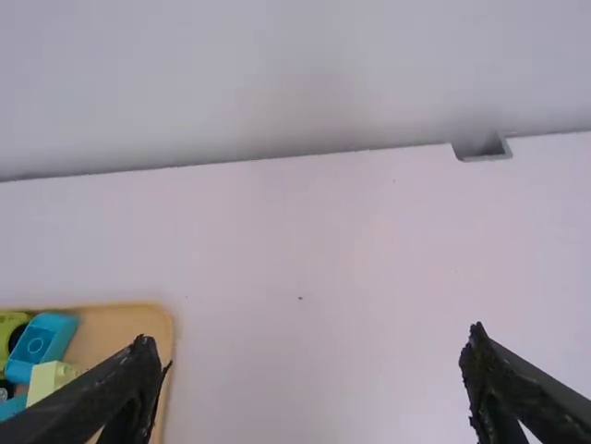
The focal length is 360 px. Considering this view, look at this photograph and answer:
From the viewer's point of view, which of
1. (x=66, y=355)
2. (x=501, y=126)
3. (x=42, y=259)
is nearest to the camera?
(x=66, y=355)

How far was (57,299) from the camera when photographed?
1.185 feet

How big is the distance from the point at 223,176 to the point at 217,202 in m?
0.038

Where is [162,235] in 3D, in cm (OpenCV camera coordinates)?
(-15.5, 1.1, 39.4)

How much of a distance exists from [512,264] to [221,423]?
1.009 feet

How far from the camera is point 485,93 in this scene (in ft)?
1.346

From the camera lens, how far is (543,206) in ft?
1.267

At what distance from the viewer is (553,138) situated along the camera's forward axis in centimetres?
43.6

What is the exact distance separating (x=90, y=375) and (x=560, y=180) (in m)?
0.476

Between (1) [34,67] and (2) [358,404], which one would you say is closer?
(2) [358,404]

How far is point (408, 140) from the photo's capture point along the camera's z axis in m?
0.463

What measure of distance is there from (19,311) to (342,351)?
31.5cm

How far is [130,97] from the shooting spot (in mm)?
386

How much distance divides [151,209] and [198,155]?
3.77 inches

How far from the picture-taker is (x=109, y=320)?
1.125ft

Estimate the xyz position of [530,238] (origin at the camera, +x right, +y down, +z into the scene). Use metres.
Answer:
(0.233, 0.013, 0.368)

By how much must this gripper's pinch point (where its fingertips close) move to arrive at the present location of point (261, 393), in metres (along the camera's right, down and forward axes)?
(-0.036, 0.109, 0.212)

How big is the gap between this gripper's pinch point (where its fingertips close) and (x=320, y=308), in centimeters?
25.2

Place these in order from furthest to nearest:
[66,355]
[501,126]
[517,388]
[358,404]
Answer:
[501,126], [66,355], [358,404], [517,388]

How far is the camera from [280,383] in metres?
0.311

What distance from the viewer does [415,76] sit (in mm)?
386

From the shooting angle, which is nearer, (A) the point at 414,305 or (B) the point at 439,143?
(A) the point at 414,305

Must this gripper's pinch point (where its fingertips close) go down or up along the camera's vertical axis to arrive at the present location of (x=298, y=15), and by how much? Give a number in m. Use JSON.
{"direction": "up", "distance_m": 0.225}

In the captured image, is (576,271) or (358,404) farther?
(576,271)

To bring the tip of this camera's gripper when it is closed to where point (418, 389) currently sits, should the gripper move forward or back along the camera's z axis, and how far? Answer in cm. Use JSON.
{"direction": "forward", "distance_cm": 20.7}

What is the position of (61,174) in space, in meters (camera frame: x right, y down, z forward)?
(-0.322, -0.068, 0.475)

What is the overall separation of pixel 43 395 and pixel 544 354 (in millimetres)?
416
